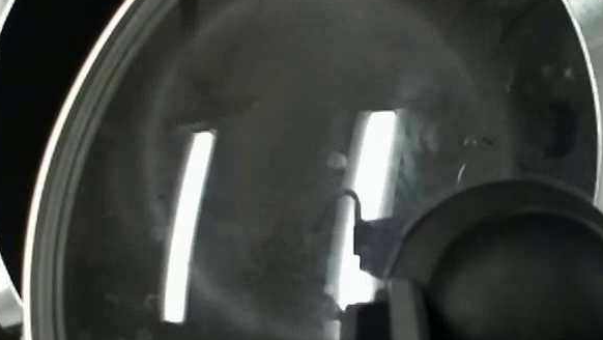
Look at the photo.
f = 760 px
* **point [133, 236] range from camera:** 21.6 cm
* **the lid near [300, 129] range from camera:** 21.4 cm
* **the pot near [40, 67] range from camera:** 35.1 cm
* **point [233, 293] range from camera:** 21.2 cm
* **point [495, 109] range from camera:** 20.9 cm
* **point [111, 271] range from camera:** 21.5 cm
